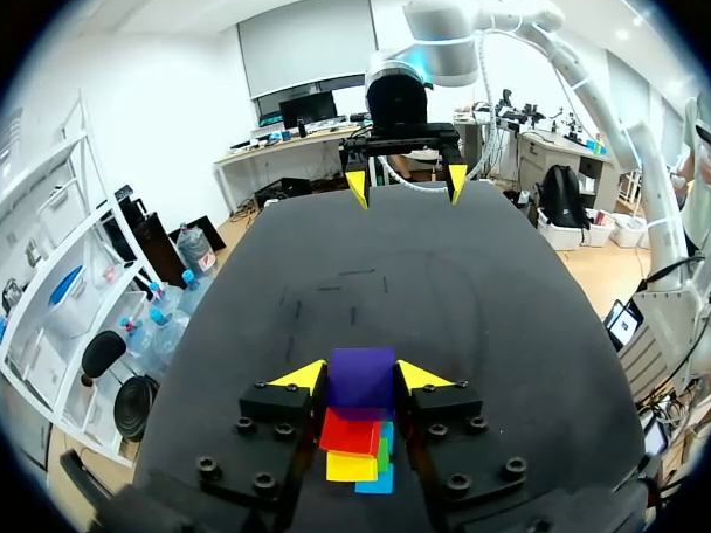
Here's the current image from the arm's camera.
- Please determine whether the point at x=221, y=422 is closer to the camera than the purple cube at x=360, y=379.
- no
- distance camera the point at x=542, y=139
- 1.27 meters
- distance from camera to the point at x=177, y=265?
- 1.51 meters
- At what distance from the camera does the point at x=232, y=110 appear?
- 2.33 meters
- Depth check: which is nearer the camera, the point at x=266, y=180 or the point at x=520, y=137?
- the point at x=520, y=137
